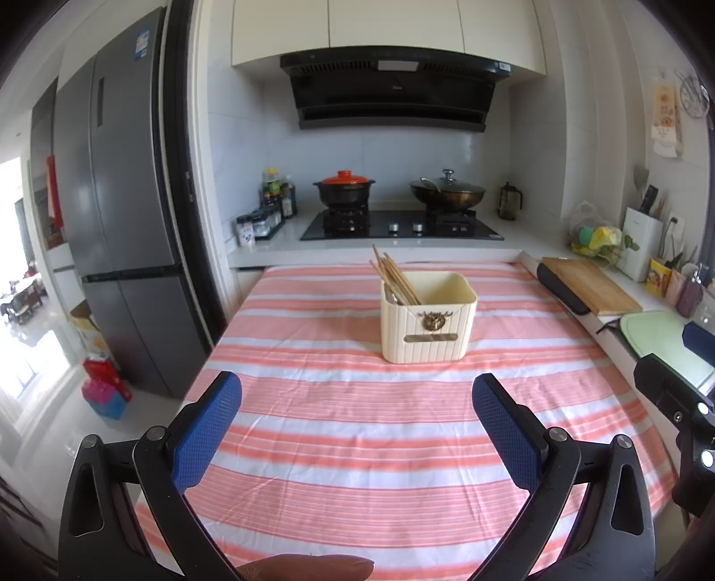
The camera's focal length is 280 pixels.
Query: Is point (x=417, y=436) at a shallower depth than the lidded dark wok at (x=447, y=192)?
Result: yes
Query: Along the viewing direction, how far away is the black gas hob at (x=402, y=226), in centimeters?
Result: 105
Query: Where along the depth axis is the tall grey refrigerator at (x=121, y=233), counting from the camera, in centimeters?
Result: 77
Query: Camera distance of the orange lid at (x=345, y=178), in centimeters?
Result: 100
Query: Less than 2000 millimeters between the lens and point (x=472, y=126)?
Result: yes
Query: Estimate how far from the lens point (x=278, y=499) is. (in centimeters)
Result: 27
